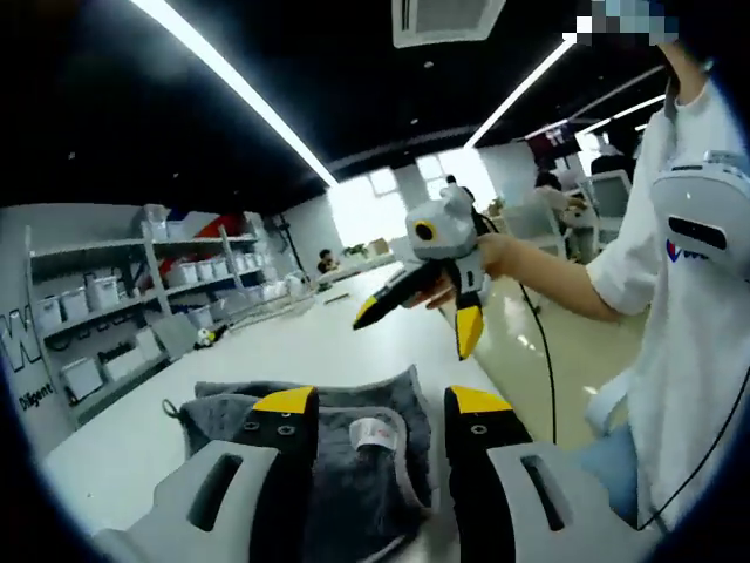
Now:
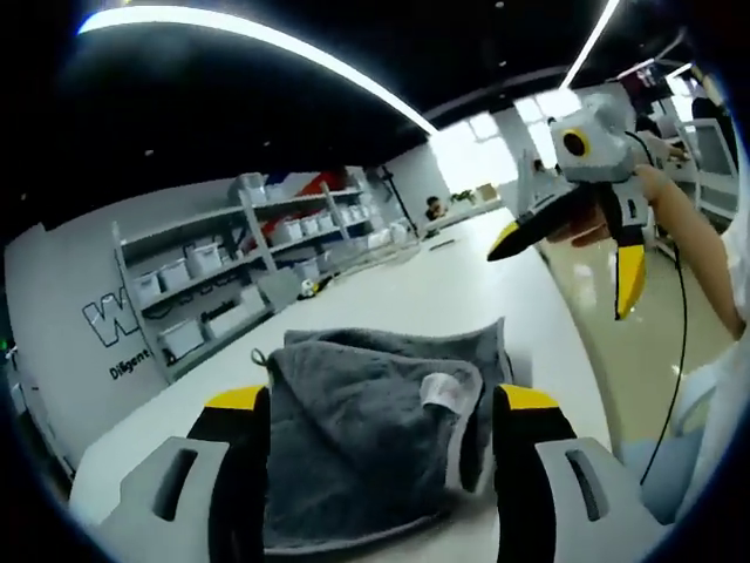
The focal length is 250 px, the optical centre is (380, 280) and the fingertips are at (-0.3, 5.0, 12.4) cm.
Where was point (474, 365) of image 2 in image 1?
[393, 410]
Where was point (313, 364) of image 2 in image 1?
[233, 417]
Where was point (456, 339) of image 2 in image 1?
[370, 388]
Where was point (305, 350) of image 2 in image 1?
[222, 403]
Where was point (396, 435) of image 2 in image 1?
[341, 477]
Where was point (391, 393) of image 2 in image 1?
[320, 440]
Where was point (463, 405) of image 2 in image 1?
[395, 442]
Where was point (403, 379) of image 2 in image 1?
[327, 427]
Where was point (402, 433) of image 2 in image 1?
[346, 472]
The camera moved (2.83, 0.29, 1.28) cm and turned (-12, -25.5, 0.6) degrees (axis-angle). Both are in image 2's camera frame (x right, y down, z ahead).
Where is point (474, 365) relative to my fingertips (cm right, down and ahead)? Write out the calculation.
Match in image 1: (393, 410)
Lens distortion: too large to triangulate
Depth ≈ 20.5 cm
Right of the camera ≈ 8.6 cm
Down from the camera ≈ 7.7 cm
From the fingertips = (right, down, depth) − fingertips = (8.6, 7.7, 20.5) − (-0.3, 5.0, 12.4) = (8.9, 2.7, 8.1) cm
Is that point where the fingertips would close? no
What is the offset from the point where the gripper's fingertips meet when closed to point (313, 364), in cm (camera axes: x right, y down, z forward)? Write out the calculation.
Match in image 1: (233, 417)
Lens distortion: too large to triangulate
Depth ≈ 26.0 cm
Right of the camera ≈ -7.4 cm
Down from the camera ≈ 9.3 cm
From the fingertips = (right, down, depth) − fingertips = (-7.4, 9.3, 26.0) − (-0.3, 5.0, 12.4) = (-7.1, 4.3, 13.6) cm
Is that point where the fingertips would close? no
